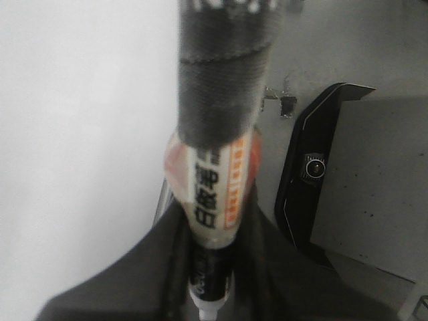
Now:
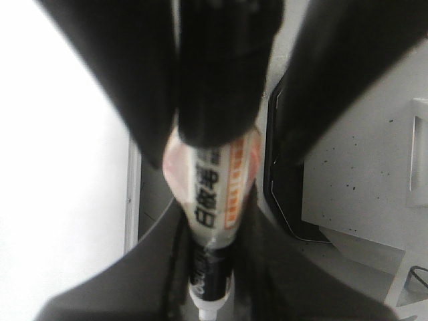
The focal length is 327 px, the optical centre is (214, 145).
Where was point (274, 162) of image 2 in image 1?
[290, 181]
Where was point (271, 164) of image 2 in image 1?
[287, 184]
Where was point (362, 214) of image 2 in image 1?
[376, 241]
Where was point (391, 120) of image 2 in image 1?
[421, 154]
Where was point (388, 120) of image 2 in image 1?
[418, 154]
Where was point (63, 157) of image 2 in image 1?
[122, 122]
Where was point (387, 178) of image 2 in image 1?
[408, 208]
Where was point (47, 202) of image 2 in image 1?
[101, 160]
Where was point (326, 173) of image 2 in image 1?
[344, 198]
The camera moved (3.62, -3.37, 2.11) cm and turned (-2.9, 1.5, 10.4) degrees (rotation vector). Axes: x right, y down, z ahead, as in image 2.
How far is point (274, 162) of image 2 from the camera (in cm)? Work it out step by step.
In image 1: (290, 181)
Lens distortion: small
Corrected for the turn = (290, 181) rotated by (2.9, -1.5, -10.4) degrees = (285, 151)
Disparity in x = 285 - 274 = 11 px
Pixels from centre = 285 - 214 = 71 px
Depth = (focal length * move right - pixels from centre * move ahead) / disparity = (327 * 3.62 - 71 * 2.11) / 11 = (1183.74 - 149.81) / 11 = 1033.93 / 11 = 94.0 cm
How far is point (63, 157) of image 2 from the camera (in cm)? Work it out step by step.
In image 1: (122, 122)
Lens distortion: small
Corrected for the turn = (122, 122) rotated by (2.9, -1.5, -10.4) degrees = (108, 123)
Disparity in x = 108 - 63 = 45 px
Pixels from centre = 108 - 214 = -106 px
Depth = (focal length * move right - pixels from centre * move ahead) / disparity = (327 * 3.62 - (-106) * 2.11) / 45 = (1183.74 - (-223.66)) / 45 = 1407.4 / 45 = 31.3 cm
